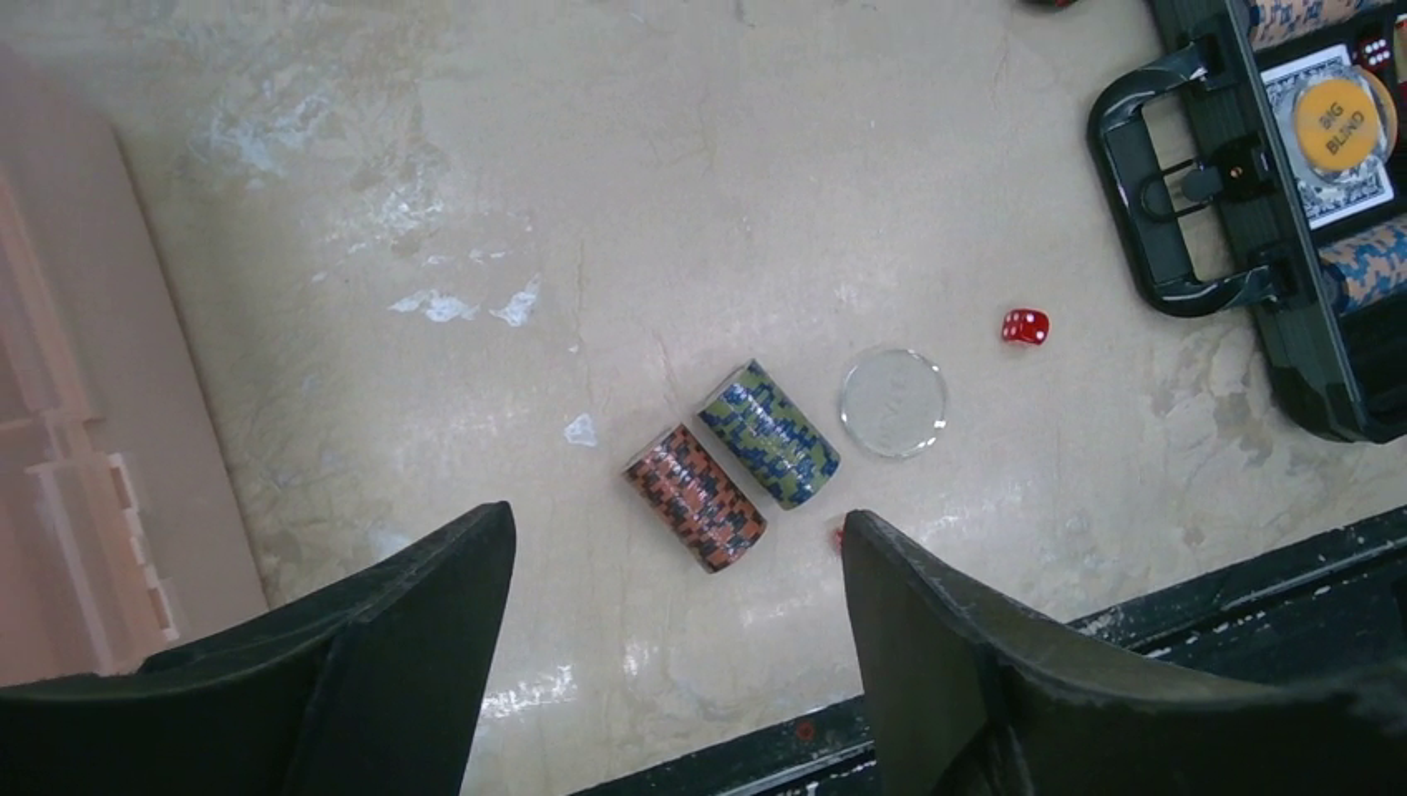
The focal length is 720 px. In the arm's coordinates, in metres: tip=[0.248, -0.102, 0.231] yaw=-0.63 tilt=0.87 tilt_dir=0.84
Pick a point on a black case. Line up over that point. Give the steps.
Black case: pixel (1336, 357)
Going straight down, the gripper lands at: (644, 461)
Offset right in the image ~ 0.355 m
Offset up in the image ~ 0.056 m
Image right, in the arm's axes = (cos(yaw), sin(yaw)) = (cos(-0.63), sin(-0.63)) = (0.808, -0.589)
Image up, in the arm's axes = (-sin(yaw), cos(yaw)) = (0.589, 0.808)
Move = offset right * image right + offset up * image up = 0.355 * (0.808, -0.589) + 0.056 * (0.589, 0.808) = (0.320, -0.164) m
Goal = tip + move = (0.248, -0.102) + (0.320, -0.164) = (0.568, -0.266) m
Distance to move = sqrt(0.320**2 + (-0.164)**2) = 0.360 m
Lined up before the move (within 0.02 m)? 0.360 >= 0.02, so no
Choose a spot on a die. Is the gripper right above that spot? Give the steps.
Die: pixel (1027, 324)
Going straight down, the gripper lands at: (644, 461)
Offset right in the image ~ 0.203 m
Offset up in the image ~ 0.073 m
Image right, in the arm's axes = (cos(yaw), sin(yaw)) = (cos(-0.63), sin(-0.63)) = (0.808, -0.589)
Image up, in the arm's axes = (-sin(yaw), cos(yaw)) = (0.589, 0.808)
Move = offset right * image right + offset up * image up = 0.203 * (0.808, -0.589) + 0.073 * (0.589, 0.808) = (0.207, -0.061) m
Goal = tip + move = (0.248, -0.102) + (0.207, -0.061) = (0.455, -0.163) m
Distance to move = sqrt(0.207**2 + (-0.061)**2) = 0.216 m
Lined up (within 0.02 m)? 0.216 >= 0.02, so no
